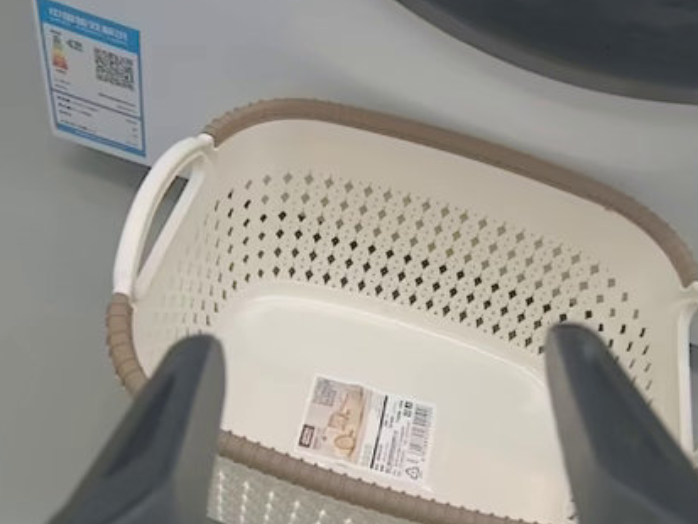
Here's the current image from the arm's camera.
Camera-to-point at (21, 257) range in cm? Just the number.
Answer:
50.4
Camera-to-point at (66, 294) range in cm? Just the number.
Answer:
50.1
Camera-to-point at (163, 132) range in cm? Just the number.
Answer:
49.8
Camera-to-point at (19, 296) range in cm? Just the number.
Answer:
49.1
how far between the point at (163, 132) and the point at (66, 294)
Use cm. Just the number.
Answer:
11.4
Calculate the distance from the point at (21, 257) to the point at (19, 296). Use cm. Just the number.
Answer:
2.7
